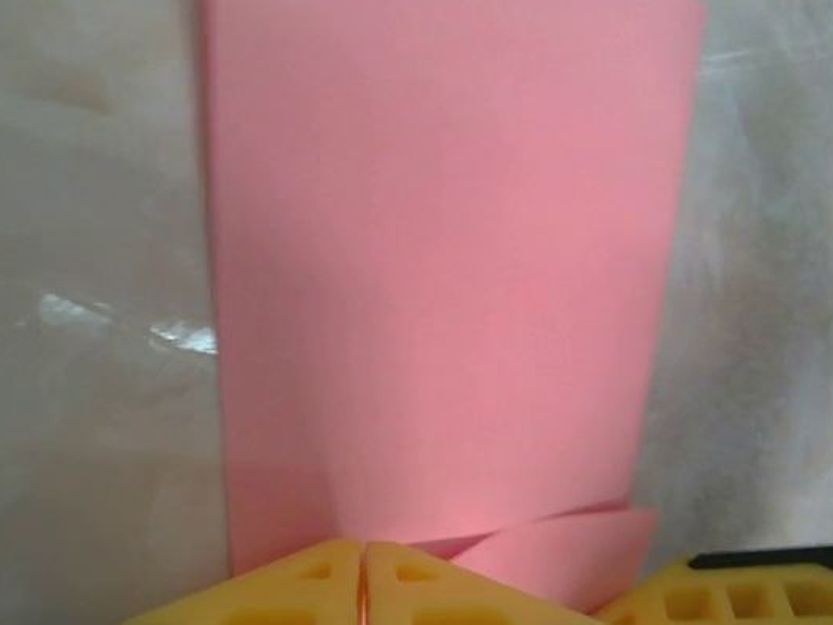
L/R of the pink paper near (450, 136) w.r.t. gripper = Right
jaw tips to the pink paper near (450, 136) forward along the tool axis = 32 mm
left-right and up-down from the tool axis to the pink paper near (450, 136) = 13 mm right and 58 mm up
